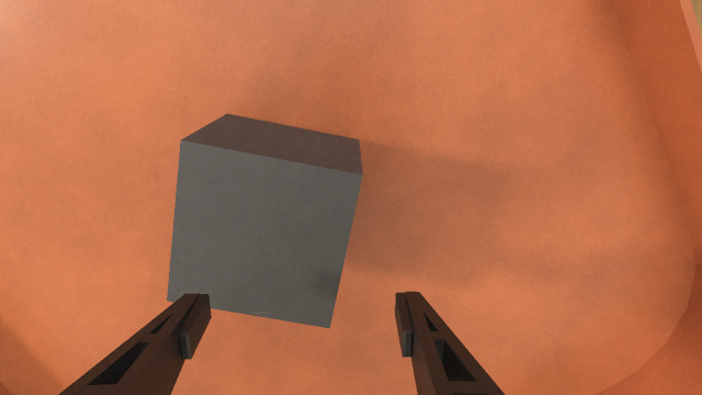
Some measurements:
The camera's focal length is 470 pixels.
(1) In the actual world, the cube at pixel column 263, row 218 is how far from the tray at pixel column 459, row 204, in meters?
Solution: about 0.081 m
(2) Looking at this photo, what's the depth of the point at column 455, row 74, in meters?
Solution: about 0.160 m
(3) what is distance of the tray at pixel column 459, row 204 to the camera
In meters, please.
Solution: about 0.175 m
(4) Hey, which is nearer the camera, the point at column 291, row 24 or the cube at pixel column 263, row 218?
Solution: the cube at pixel column 263, row 218
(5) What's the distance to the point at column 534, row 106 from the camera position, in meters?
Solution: about 0.164 m
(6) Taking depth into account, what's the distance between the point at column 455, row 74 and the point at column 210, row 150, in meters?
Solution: about 0.088 m
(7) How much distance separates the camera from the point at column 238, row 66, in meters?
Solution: about 0.159 m
